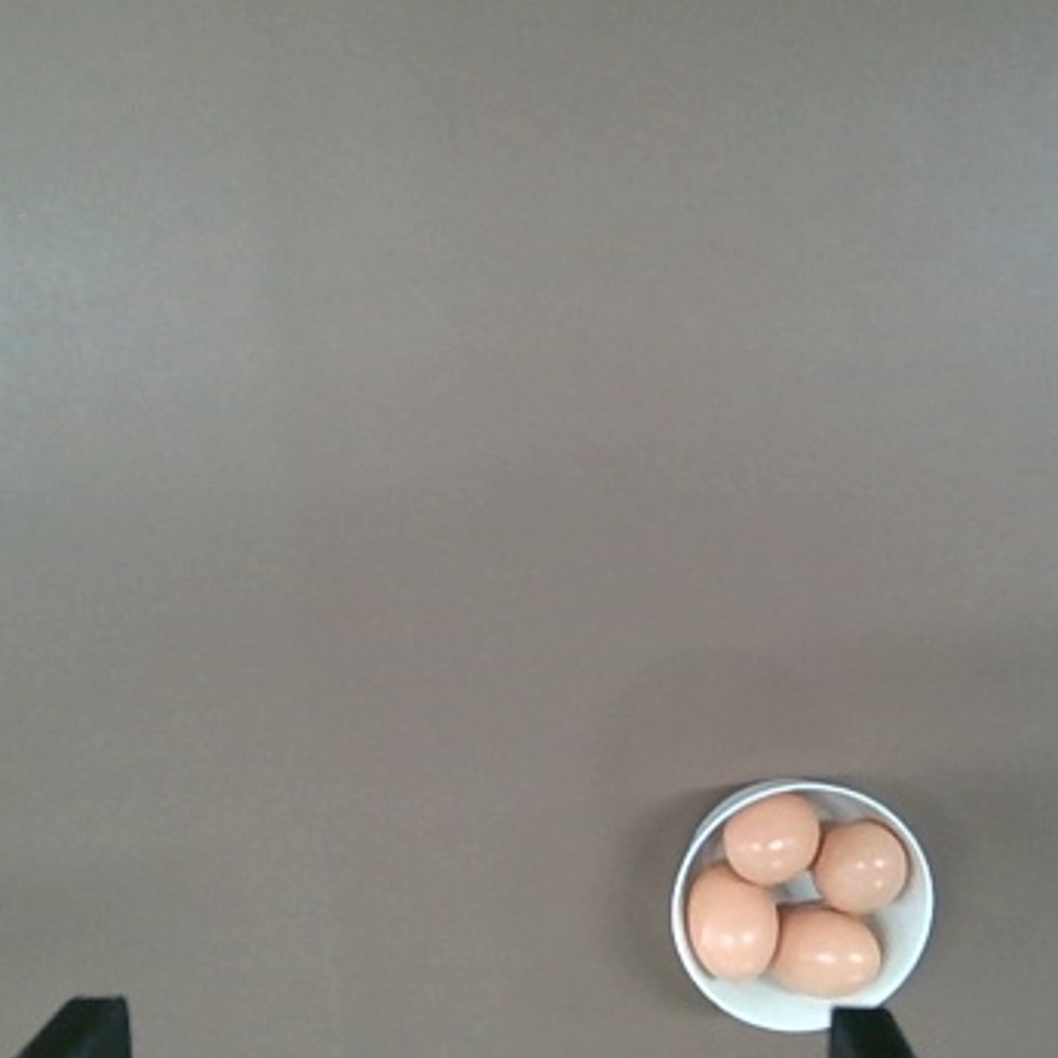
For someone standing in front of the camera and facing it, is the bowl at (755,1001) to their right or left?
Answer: left
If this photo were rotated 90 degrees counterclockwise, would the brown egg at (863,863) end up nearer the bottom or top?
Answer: top
